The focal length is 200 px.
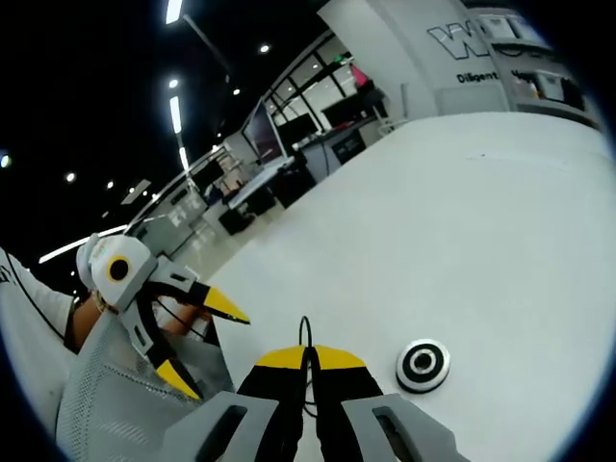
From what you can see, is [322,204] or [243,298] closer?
[243,298]

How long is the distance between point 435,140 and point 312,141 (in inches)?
71.03

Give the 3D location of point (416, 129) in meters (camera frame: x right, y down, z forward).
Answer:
(0.438, -0.480, 0.660)

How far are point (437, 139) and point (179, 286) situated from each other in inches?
27.46

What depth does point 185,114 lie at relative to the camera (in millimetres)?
2491

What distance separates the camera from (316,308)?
237 mm

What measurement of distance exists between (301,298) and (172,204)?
17.910 ft

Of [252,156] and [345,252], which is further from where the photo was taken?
[252,156]

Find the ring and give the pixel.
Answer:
[305,332]

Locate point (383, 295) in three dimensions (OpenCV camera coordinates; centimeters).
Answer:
(7.7, 5.3, 20.0)

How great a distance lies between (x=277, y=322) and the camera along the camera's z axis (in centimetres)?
24.9

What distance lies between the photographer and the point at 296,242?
399 mm

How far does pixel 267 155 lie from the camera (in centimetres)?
76.1

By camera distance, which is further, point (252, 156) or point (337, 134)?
point (252, 156)

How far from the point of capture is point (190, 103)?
2.31m

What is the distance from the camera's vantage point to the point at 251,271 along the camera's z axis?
0.40 meters

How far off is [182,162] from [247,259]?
16.796ft

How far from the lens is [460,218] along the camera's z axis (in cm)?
21.4
